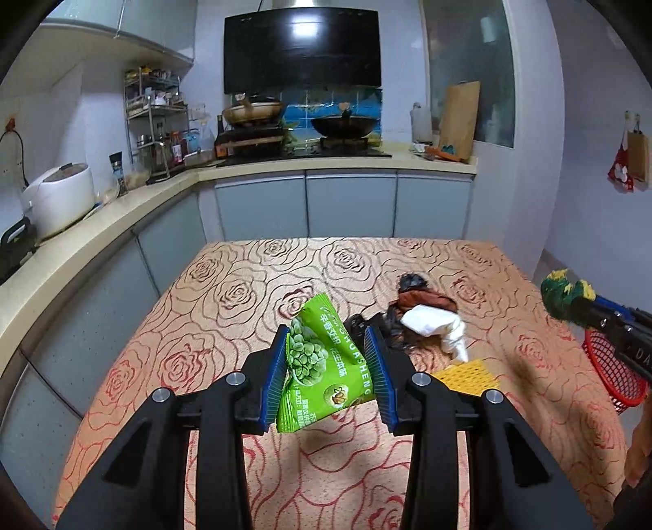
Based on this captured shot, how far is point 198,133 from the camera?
1126mm

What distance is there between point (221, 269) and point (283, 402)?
374mm

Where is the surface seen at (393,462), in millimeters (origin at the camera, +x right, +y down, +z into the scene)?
(56, 157, 156)

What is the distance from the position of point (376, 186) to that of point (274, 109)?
57.6cm

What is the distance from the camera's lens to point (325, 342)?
0.11 meters

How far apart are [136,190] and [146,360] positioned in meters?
0.86

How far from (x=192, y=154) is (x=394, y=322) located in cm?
120.5

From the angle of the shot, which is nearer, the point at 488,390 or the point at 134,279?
the point at 488,390

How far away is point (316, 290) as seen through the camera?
364mm

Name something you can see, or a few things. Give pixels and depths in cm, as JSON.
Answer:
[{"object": "bench", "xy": [244, 294], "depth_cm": 35.9}, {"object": "crinkly green snack packet", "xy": [322, 363], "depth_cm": 10.2}]

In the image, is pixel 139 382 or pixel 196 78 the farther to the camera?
pixel 196 78

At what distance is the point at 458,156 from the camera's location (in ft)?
3.10

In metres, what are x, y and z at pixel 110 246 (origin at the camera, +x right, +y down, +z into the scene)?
(-0.473, -0.054, 0.401)

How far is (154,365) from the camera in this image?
23.7 cm

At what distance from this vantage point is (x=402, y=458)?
0.518 ft

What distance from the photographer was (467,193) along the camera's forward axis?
971mm

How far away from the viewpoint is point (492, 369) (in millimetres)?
221

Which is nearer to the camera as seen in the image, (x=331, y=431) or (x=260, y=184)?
(x=331, y=431)
